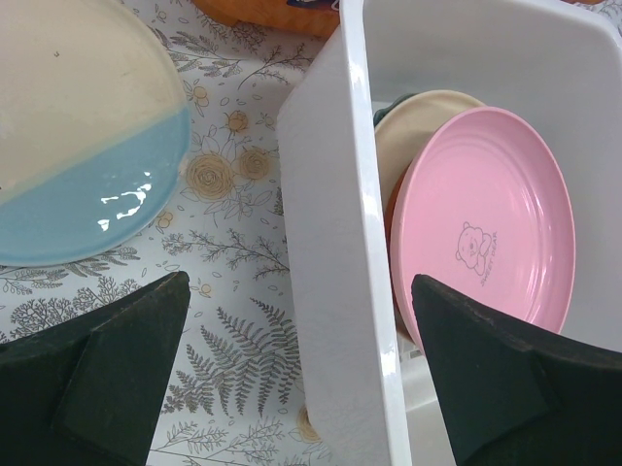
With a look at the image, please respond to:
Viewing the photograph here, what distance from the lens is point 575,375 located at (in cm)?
6.0

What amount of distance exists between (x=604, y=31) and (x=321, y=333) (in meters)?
0.316

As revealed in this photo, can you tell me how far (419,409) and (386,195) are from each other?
0.226 metres

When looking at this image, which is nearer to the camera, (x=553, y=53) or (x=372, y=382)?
(x=372, y=382)

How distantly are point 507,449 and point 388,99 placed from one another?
12.95 inches

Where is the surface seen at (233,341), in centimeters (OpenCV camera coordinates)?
(-5.8, 8.8, 31.9)

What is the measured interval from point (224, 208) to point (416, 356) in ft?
0.761

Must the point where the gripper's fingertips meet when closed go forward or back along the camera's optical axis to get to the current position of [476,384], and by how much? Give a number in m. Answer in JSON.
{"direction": "back", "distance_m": 0.055}

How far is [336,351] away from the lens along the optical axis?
23.9 cm

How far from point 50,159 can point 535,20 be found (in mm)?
359

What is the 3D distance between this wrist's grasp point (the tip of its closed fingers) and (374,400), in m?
0.087

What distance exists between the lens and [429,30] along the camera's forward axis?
0.258m

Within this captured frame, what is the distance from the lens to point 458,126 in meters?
0.252

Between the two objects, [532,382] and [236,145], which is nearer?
[532,382]

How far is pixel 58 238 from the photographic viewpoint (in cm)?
26.7

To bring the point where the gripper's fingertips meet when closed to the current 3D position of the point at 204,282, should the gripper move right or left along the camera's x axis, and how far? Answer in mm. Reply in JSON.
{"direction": "left", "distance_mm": 79}

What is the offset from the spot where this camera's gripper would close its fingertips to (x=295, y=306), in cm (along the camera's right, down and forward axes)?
(-0.5, 4.0, 16.6)

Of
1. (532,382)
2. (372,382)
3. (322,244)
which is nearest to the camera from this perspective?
(532,382)

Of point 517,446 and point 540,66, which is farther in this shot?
point 540,66

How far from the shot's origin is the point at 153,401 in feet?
0.382

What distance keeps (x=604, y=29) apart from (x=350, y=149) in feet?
0.849

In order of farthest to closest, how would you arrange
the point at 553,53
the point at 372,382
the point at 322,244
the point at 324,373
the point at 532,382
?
the point at 553,53 > the point at 324,373 > the point at 322,244 > the point at 372,382 > the point at 532,382

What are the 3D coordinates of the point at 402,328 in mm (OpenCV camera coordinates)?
(70, 65, 270)

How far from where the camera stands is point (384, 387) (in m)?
0.182

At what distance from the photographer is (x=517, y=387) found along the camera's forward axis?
0.076 m

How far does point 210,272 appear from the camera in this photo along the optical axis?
12.35 inches

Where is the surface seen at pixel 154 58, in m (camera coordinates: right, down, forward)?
(-0.120, -0.143, 0.303)
